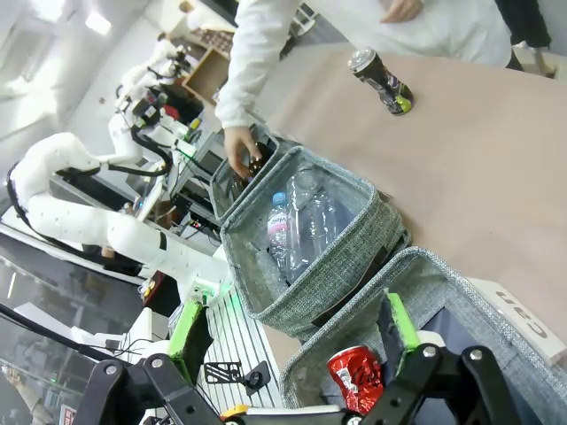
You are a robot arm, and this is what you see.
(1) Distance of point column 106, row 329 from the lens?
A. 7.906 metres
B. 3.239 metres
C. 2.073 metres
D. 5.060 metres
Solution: B.
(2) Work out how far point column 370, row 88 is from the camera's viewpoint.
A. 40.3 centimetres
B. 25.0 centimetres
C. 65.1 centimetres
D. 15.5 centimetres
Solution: C.
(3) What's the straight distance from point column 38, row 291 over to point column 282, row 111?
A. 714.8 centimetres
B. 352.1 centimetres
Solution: B.
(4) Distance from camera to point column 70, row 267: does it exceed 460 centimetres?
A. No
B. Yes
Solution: A.
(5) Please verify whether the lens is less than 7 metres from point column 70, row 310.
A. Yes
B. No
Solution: A.
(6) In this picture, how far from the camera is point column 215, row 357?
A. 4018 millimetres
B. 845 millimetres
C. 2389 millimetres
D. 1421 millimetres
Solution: B.
